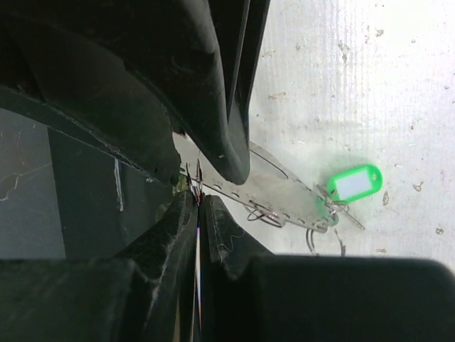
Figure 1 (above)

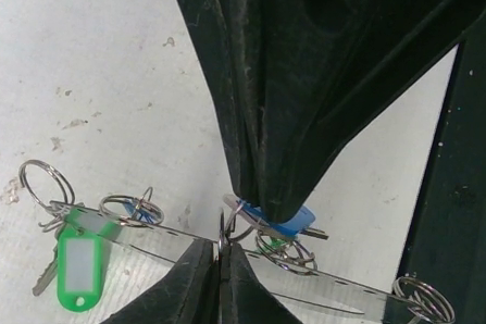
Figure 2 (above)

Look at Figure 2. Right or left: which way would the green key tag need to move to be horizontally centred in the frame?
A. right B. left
A.
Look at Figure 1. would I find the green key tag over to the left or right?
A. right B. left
A.
